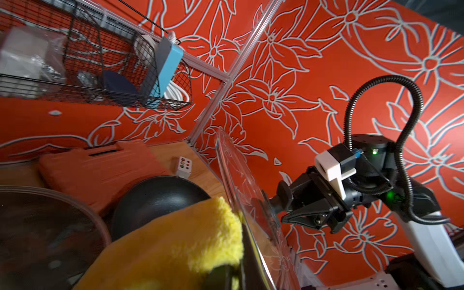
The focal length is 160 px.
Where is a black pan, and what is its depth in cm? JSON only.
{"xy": [163, 194], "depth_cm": 52.4}
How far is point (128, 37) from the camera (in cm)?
37.6
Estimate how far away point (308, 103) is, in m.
0.69
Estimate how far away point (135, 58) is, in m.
0.43
